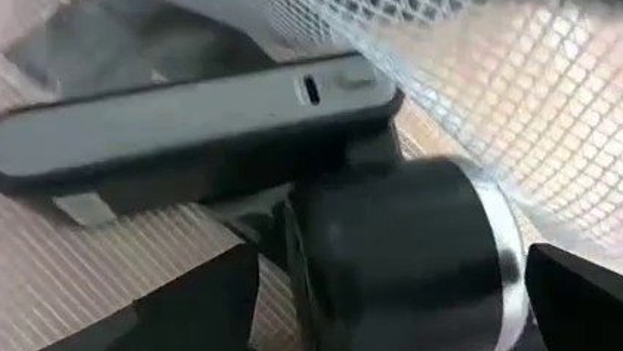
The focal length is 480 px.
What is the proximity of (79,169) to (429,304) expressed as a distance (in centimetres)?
7.9

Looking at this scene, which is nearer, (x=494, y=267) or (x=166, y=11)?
(x=494, y=267)

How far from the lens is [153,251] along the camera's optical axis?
0.504ft

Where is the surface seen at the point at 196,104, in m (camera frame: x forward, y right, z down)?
(0.109, -0.025, -0.016)

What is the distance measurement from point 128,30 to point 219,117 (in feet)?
0.240

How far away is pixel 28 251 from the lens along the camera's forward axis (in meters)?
0.150

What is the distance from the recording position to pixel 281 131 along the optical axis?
0.110 metres

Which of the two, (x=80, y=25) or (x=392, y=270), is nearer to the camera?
(x=392, y=270)

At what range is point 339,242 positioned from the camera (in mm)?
102

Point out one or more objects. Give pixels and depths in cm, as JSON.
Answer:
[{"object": "black round cup", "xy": [394, 288], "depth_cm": 10.0}, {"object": "grey bar", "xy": [187, 119], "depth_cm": 10.8}]

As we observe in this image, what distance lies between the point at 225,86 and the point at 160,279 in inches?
2.84

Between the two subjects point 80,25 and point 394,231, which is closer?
point 394,231

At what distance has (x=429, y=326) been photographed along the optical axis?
0.101 meters

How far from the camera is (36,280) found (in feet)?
0.488

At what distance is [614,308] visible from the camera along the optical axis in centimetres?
7.1

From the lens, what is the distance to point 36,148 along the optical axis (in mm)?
105

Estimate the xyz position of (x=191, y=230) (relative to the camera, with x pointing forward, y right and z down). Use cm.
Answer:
(15.6, -3.7, 1.7)

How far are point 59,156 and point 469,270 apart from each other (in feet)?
0.294
